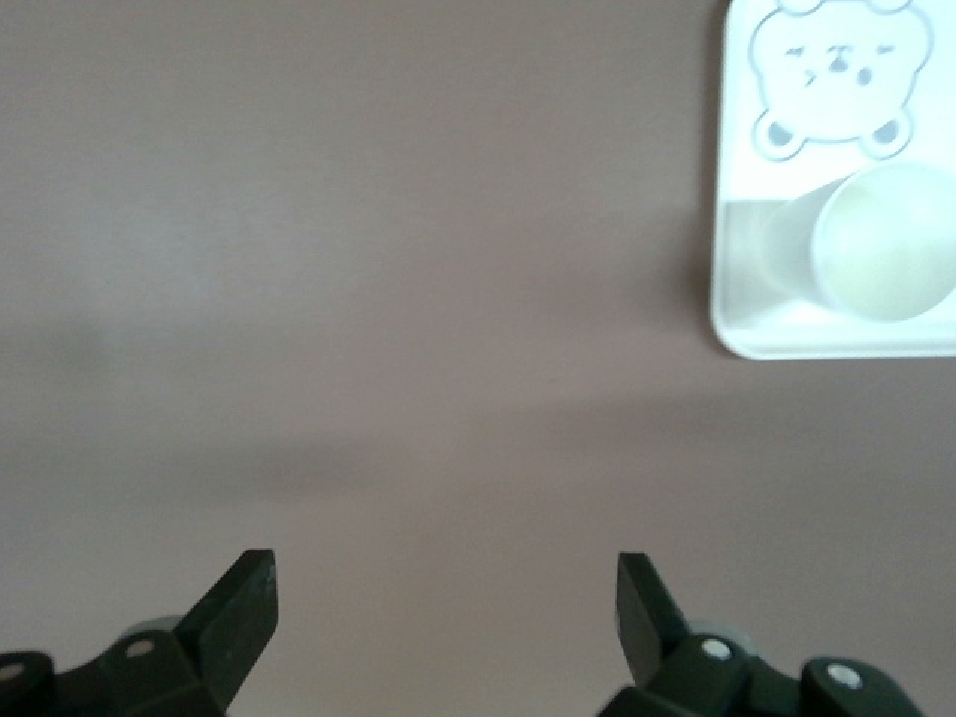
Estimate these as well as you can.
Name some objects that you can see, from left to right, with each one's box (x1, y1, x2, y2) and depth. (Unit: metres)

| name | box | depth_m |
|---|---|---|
| white tray | [711, 0, 956, 360] | 0.331 |
| white cup | [757, 161, 956, 321] | 0.339 |

